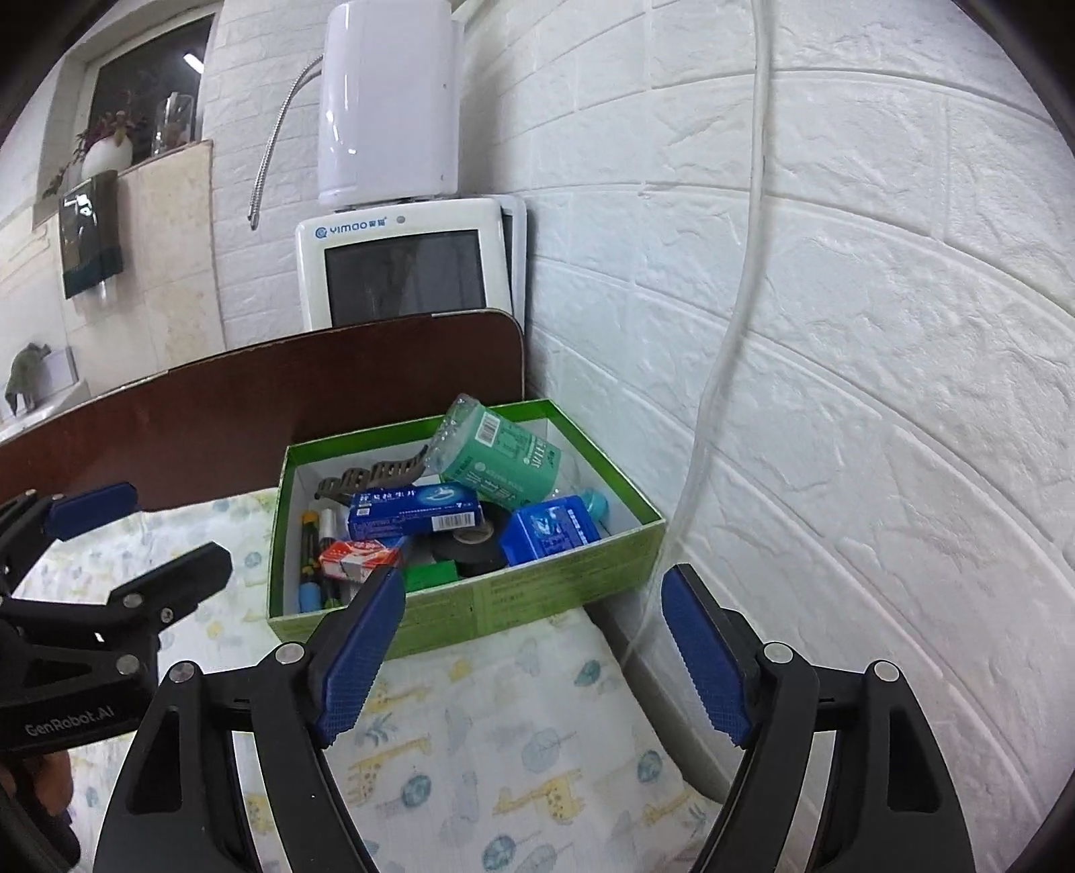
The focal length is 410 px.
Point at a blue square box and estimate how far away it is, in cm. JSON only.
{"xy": [547, 534], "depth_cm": 28.2}
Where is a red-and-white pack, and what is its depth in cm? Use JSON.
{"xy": [357, 558], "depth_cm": 28.5}
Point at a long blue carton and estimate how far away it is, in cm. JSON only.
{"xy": [413, 510], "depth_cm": 31.6}
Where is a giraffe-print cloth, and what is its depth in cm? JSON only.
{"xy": [512, 757], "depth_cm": 20.1}
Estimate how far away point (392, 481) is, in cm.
35.0
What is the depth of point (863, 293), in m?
0.12
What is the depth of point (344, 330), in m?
0.33
